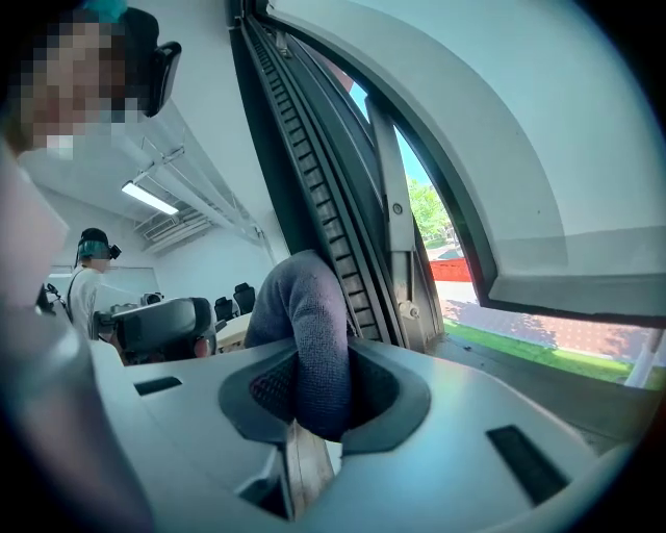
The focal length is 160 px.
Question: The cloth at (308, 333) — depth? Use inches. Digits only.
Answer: 3

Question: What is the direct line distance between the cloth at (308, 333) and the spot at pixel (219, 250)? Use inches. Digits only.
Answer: 163

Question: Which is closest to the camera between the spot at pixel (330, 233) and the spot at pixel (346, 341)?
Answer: spot at pixel (346, 341)

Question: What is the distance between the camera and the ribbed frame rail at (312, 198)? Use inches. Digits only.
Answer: 5

